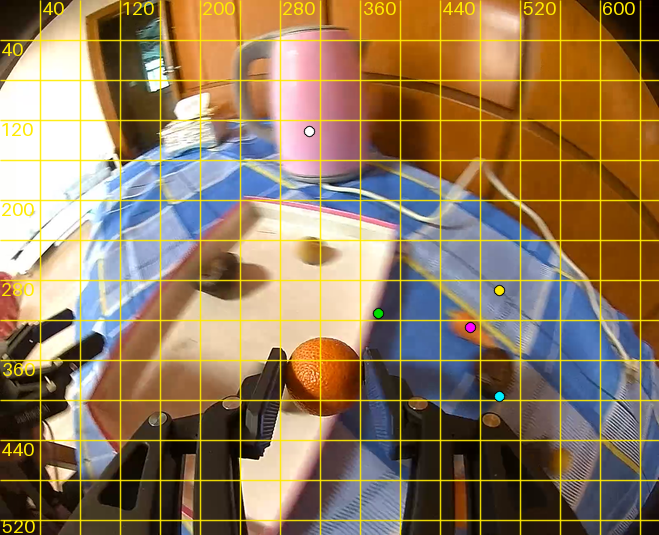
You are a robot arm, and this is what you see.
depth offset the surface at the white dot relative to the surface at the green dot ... 8.0 centimetres
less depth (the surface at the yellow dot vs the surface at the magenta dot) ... the surface at the magenta dot
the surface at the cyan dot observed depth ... 16.3 centimetres
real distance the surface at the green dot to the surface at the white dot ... 25.7 centimetres
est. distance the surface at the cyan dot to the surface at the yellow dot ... 11.9 centimetres
